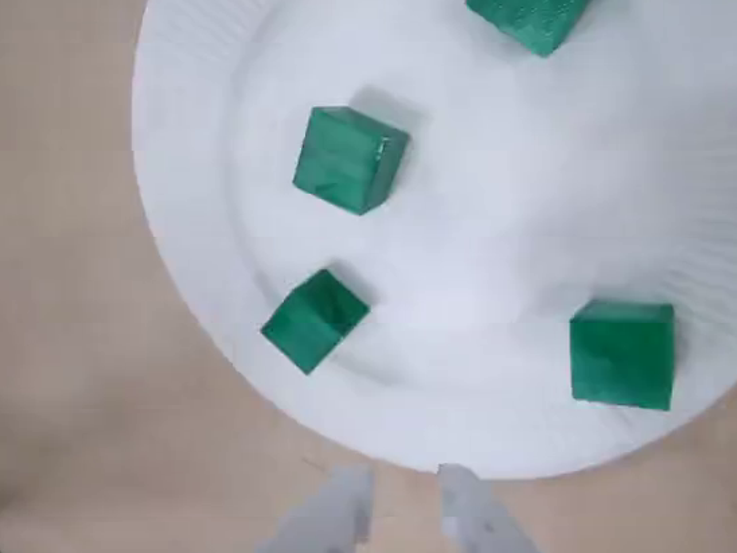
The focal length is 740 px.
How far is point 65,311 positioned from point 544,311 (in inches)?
7.66

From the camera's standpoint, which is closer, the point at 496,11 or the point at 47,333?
the point at 496,11

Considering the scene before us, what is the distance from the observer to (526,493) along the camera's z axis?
0.740 feet

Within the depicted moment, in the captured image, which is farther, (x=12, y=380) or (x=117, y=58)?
(x=12, y=380)

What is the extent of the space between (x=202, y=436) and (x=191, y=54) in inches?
5.79

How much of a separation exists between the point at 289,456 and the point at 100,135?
0.442ft

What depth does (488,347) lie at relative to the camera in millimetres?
205

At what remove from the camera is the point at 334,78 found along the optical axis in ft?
0.625

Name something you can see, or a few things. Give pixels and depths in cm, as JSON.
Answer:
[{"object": "plate", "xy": [537, 254], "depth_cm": 18.5}]

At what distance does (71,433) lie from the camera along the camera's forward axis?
31.5 cm

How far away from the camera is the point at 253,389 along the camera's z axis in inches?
10.06

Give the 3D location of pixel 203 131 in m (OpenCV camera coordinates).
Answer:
(-0.050, -0.044, 0.214)

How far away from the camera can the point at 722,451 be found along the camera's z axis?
18.5 centimetres

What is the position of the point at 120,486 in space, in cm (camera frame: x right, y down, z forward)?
(-11.8, 9.8, 31.5)

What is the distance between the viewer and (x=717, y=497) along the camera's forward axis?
0.630 feet

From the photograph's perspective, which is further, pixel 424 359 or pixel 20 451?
pixel 20 451

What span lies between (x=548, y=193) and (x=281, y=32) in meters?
0.082

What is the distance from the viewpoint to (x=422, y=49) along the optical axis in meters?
0.177
